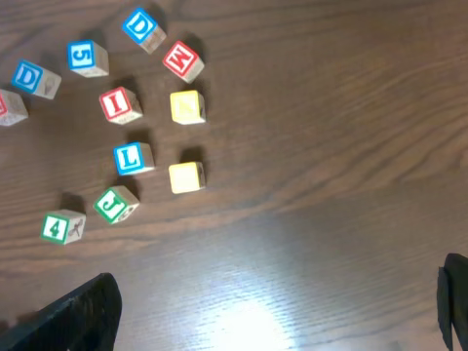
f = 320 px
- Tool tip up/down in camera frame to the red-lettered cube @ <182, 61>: Up.
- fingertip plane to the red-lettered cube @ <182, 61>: 0.292 meters.
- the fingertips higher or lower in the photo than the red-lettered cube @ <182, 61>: Lower.
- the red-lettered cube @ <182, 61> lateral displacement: 0.097 meters to the left.
